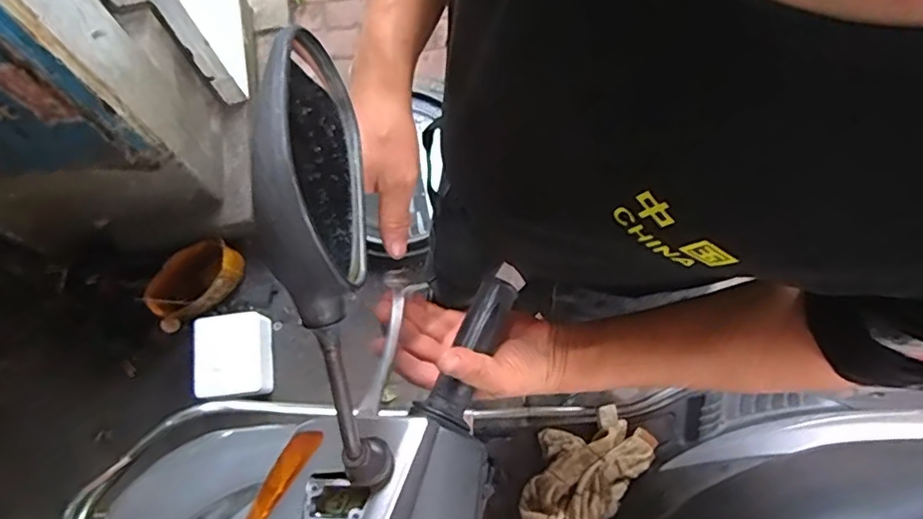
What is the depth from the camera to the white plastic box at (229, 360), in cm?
139.4
